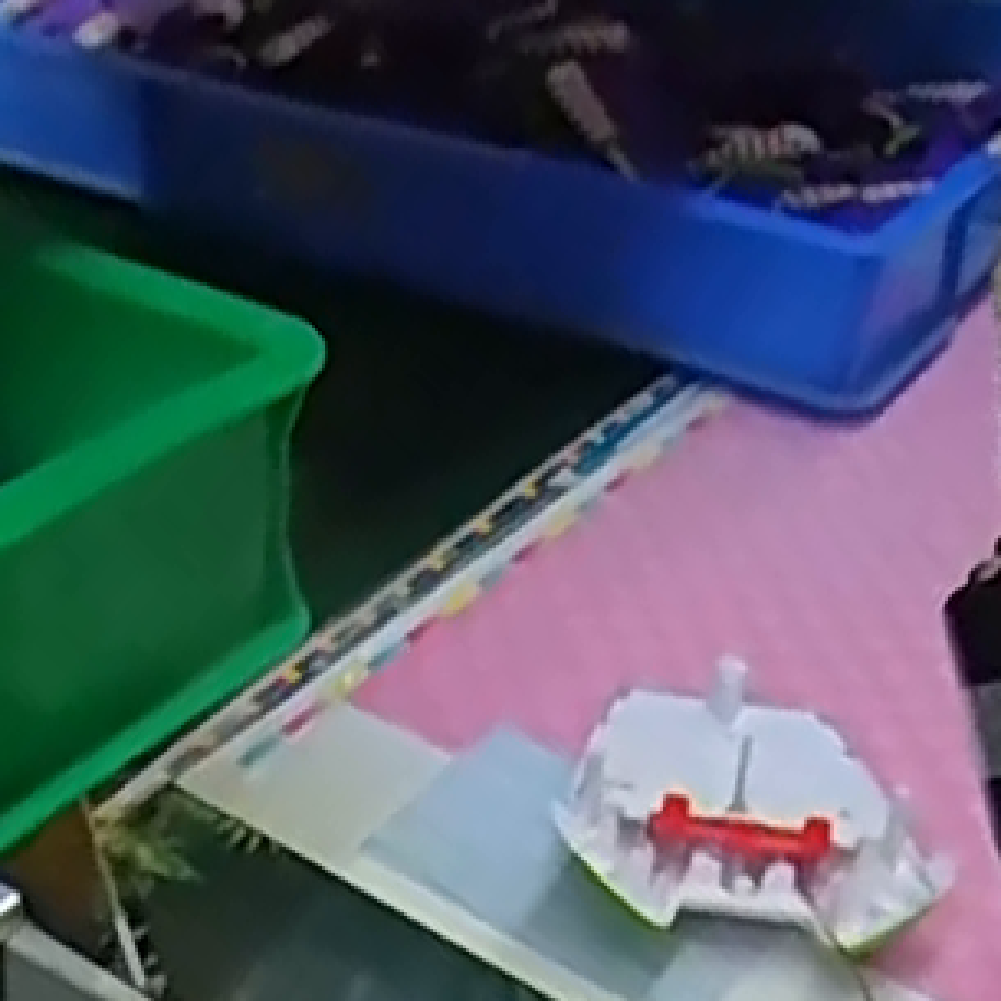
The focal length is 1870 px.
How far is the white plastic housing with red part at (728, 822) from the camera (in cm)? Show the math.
Edges: (616, 697), (871, 950)
Real span ≈ 10.1 cm
Span in the image = sqrt((871 - 616)^2 + (950 - 697)^2) = 359 px
Depth = focal length * real span / span in the image = 1870 * 10.1 / 359 = 52.6 cm
